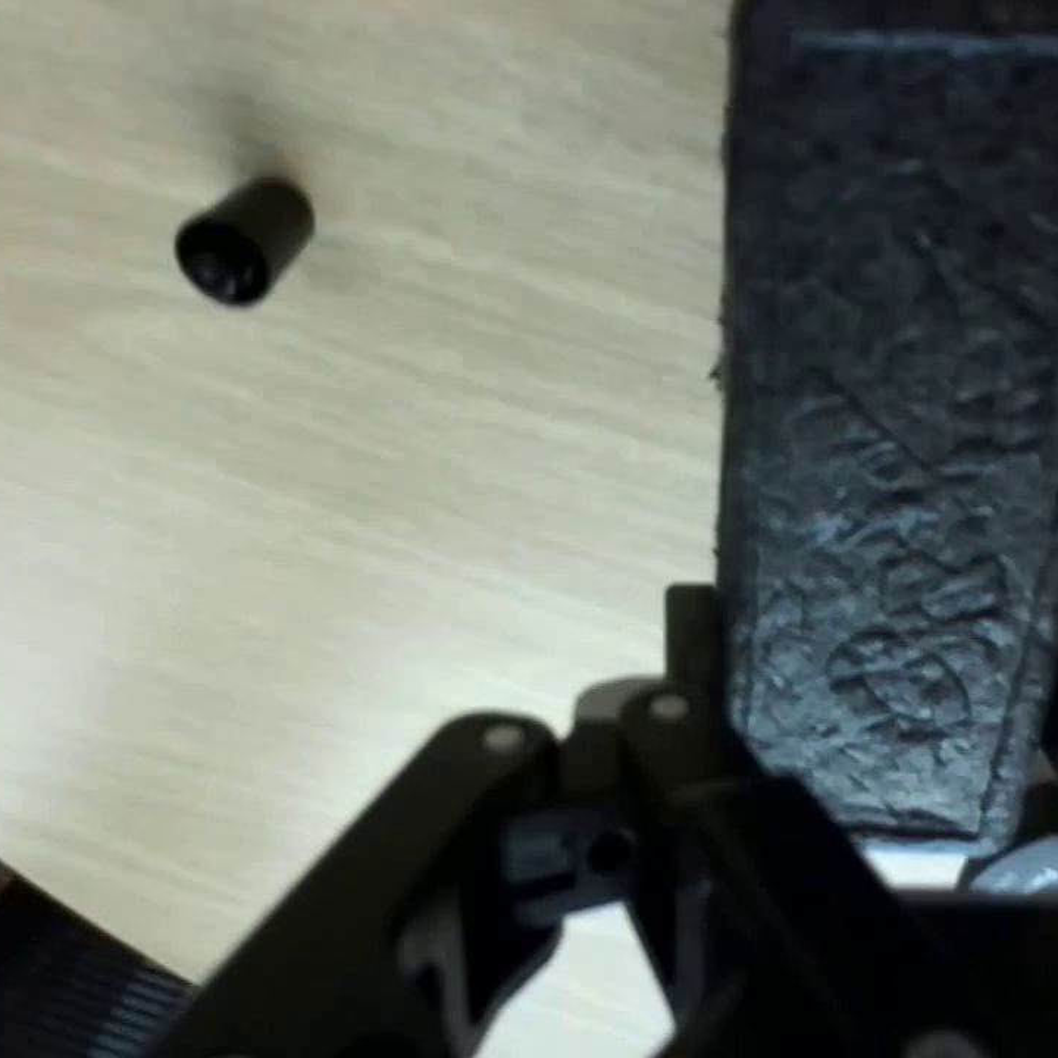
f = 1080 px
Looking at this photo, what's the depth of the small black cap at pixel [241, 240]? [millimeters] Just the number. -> 190
